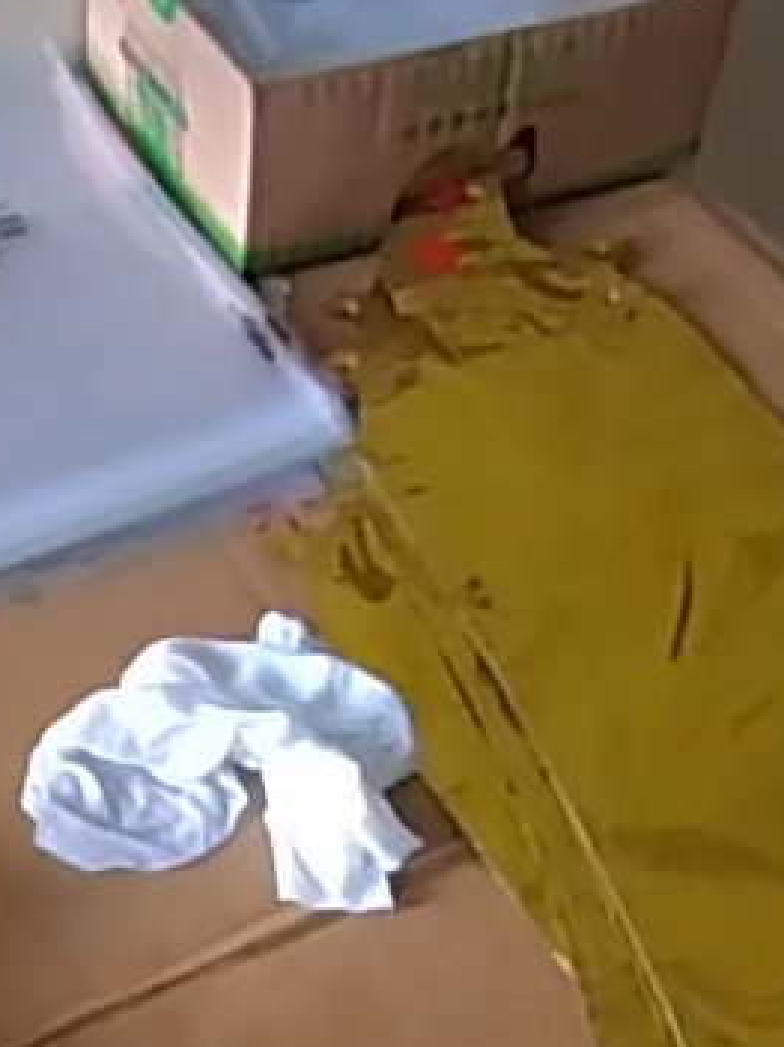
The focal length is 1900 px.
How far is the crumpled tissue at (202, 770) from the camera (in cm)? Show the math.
Opposite edges: (28, 763), (417, 763)
Actual size ≈ 9.9 cm
Apparent size = 417 − 28 = 389 px
Distance = focal length × actual size / apparent size = 1900 × 9.9 / 389 = 48.4 cm
